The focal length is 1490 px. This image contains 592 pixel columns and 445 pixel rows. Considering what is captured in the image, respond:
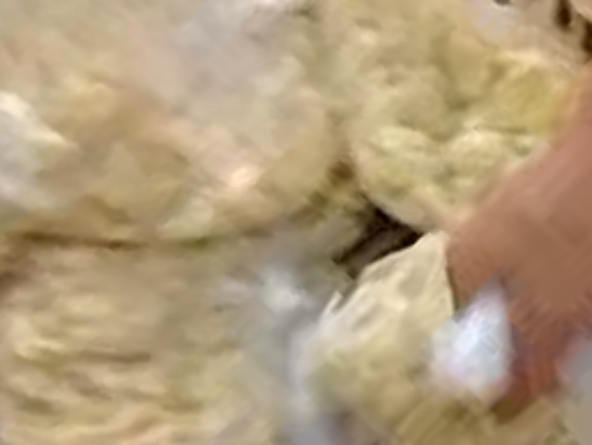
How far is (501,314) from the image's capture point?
42.7 cm

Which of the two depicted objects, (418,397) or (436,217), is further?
(436,217)

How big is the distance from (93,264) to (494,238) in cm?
25.0

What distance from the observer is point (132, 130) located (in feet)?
2.008

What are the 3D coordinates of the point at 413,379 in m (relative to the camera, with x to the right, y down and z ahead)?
(0.042, 0.056, 0.532)

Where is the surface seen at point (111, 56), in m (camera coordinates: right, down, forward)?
(-0.072, -0.065, 0.605)

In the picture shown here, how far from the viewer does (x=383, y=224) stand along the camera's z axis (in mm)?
695

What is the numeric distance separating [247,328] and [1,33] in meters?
0.157

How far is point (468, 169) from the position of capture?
2.024ft

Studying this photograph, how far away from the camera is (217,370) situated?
0.636 metres

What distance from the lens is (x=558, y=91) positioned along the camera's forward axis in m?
0.605

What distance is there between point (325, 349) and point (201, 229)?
0.111 metres

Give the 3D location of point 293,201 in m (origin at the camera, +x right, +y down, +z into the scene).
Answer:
(-0.001, -0.009, 0.651)

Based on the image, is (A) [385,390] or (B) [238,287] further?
(B) [238,287]

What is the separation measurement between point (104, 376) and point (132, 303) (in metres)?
0.033

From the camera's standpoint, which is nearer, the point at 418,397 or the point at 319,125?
the point at 418,397

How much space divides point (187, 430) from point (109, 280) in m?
0.071

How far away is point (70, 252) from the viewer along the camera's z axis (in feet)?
2.039

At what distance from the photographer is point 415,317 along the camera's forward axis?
0.521m

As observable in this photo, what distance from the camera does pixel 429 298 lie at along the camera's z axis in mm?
522
